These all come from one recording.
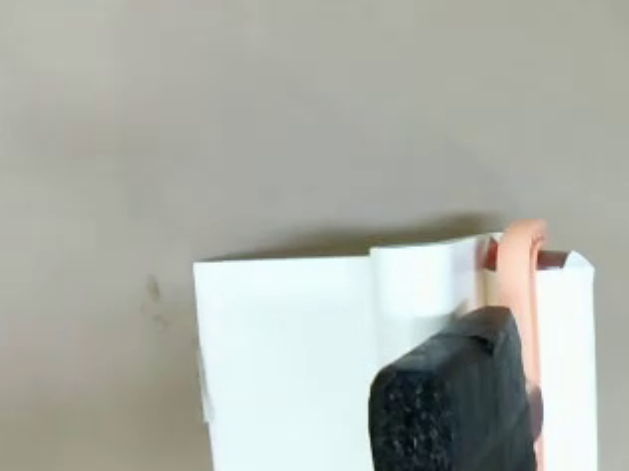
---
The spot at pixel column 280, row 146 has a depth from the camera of 29 centimeters.
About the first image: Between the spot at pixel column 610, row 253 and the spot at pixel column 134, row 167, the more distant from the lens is the spot at pixel column 610, row 253.
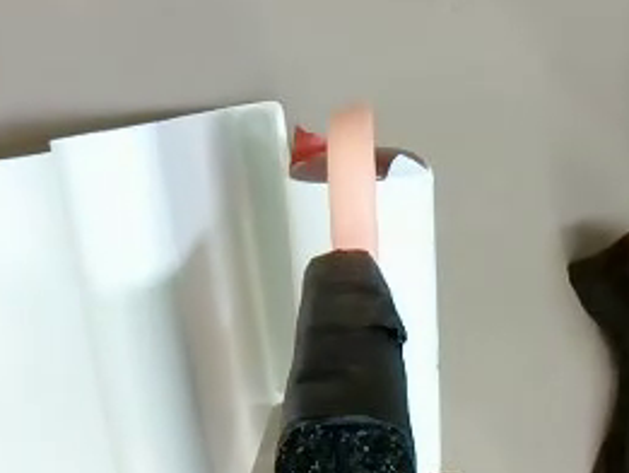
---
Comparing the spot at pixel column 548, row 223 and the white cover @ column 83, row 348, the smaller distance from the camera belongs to the white cover @ column 83, row 348.
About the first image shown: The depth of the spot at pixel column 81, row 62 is 27 centimeters.
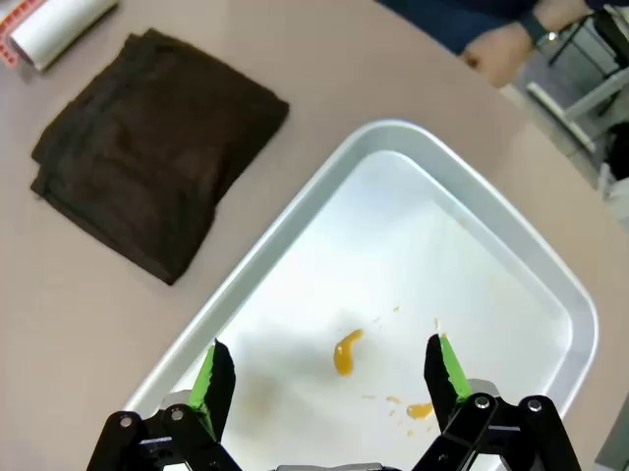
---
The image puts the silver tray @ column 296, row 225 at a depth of 24 centimeters.
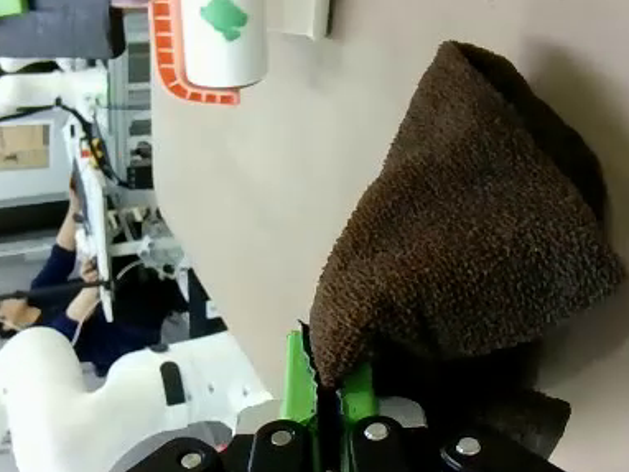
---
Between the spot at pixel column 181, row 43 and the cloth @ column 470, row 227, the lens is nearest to the cloth @ column 470, row 227.
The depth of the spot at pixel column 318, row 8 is 32 centimeters.
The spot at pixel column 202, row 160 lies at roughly 60 centimeters from the camera.
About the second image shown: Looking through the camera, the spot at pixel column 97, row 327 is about 19 centimeters away.
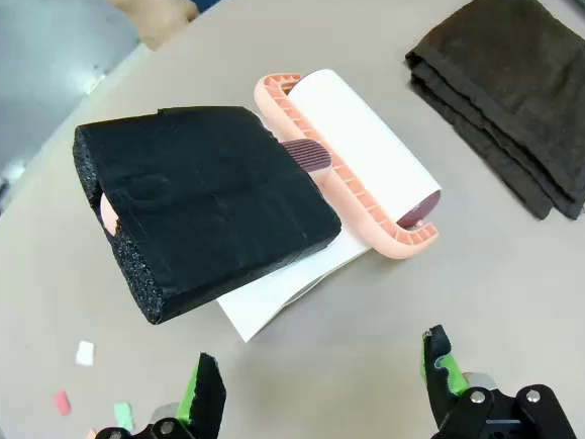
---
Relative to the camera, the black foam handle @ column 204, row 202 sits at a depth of 12 centimeters.
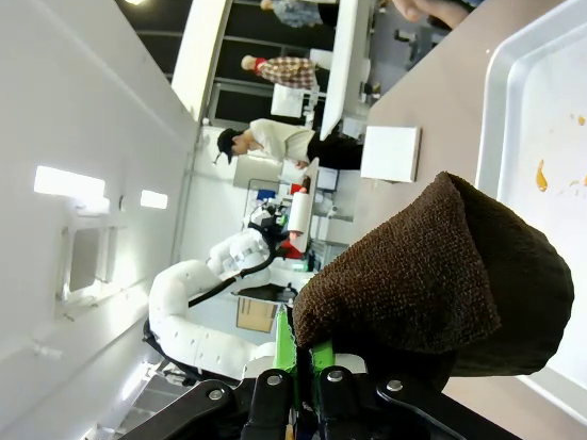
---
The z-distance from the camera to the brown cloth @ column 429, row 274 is 11 centimeters.
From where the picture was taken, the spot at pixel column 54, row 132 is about 219 centimeters away.
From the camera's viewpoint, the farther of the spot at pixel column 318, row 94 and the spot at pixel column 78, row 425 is the spot at pixel column 318, row 94.
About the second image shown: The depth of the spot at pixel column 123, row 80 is 28 centimeters.
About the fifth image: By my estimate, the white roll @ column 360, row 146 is 19 centimeters from the camera.
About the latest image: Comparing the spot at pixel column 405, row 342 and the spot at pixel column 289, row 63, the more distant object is the spot at pixel column 289, row 63.
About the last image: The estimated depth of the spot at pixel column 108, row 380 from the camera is 354 centimeters.
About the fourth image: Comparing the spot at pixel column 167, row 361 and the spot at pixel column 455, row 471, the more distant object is the spot at pixel column 167, row 361.
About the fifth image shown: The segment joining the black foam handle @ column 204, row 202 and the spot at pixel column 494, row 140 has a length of 21 centimeters.
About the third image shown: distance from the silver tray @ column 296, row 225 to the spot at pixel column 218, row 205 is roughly 6 centimeters
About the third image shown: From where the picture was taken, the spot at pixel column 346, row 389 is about 24 centimeters away.
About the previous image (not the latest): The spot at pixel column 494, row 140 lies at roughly 23 centimeters from the camera.
